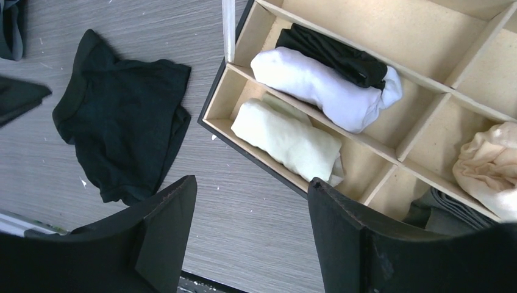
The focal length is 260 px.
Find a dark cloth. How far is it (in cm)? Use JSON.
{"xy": [121, 117], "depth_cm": 35.9}
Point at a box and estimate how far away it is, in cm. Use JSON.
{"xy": [444, 39], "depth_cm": 20.3}
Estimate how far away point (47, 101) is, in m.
0.451
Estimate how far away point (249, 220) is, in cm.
30.8
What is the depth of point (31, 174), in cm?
50.9
